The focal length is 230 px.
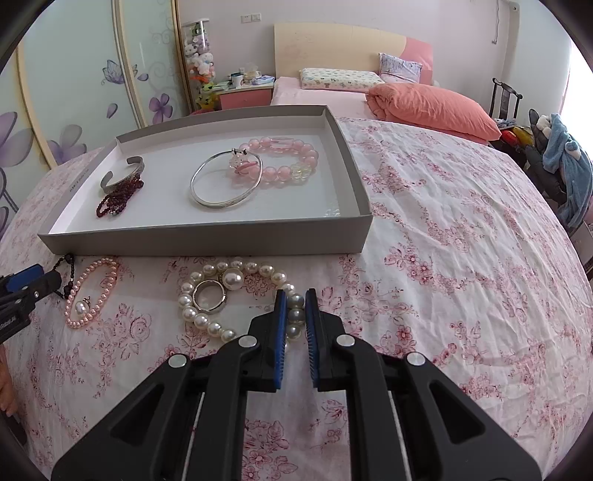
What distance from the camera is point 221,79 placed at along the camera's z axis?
1659 millimetres

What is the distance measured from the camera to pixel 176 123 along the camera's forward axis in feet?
0.838

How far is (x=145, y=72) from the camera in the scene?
3.337 feet

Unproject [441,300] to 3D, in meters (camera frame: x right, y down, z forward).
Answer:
(0.094, 0.039, 0.124)

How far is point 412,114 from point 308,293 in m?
1.061

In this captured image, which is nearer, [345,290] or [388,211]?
[345,290]

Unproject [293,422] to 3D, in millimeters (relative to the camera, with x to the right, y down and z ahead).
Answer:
(-1, 88, 85)

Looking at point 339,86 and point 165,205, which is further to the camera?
point 339,86

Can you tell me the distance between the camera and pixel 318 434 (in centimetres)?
8.1

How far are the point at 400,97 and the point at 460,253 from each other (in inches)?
39.62

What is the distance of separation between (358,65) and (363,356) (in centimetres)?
221.7

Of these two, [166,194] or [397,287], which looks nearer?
[397,287]

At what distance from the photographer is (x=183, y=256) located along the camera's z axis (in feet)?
0.486

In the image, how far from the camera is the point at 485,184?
213mm

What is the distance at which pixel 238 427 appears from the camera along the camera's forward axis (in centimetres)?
4.4

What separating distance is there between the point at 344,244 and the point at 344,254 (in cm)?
1.2

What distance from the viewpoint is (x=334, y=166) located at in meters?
0.203

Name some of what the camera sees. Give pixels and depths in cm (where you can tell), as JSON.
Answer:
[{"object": "pink bead bracelet", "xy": [289, 172]}, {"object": "white pearl bracelet", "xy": [234, 279]}, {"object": "orange quilt", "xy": [434, 107], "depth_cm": 79.2}]
